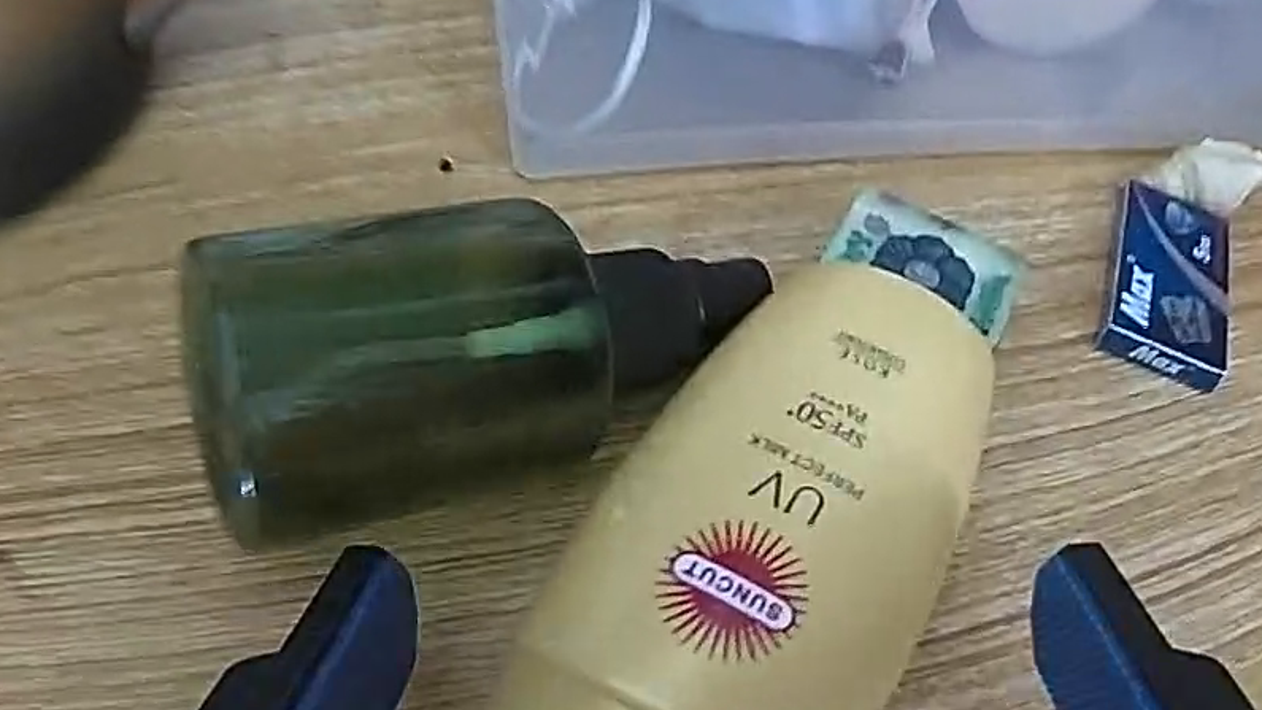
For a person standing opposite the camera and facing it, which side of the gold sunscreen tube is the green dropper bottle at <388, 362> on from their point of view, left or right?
right
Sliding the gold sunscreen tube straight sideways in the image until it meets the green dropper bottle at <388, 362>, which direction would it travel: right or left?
left
